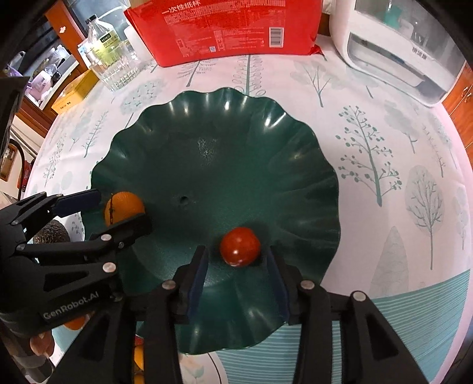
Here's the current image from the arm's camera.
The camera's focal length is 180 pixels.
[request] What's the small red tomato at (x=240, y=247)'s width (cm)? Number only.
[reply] 2.8
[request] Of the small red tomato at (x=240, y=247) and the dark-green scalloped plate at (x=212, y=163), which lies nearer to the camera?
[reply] small red tomato
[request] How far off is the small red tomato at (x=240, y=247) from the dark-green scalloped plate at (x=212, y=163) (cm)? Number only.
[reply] 8.2
